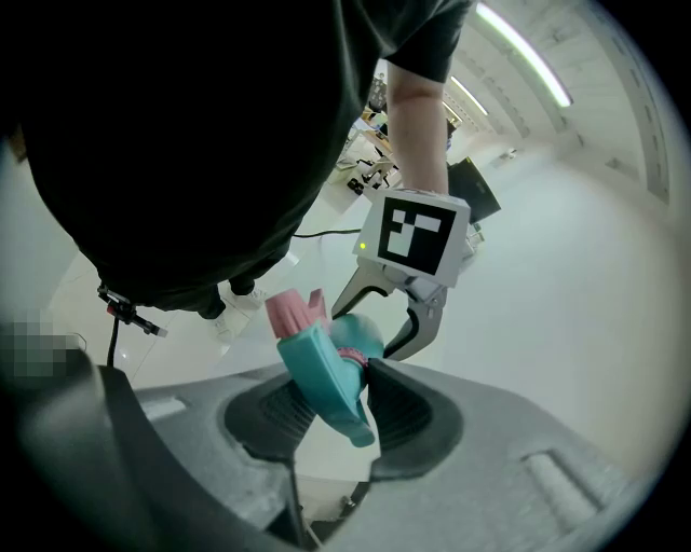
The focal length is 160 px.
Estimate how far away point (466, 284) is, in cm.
140.1
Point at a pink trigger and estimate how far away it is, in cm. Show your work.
Position in the image: (288, 314)
Endpoints: (290, 289), (303, 329)
Size in the image = √((303 − 290)² + (329 − 289)²) = 42 px
True size ≈ 1.7 cm
Depth = focal length × true size / size in the image = 160 × 1.7 / 42 = 6.5 cm
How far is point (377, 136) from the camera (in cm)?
106.3
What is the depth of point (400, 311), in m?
0.489
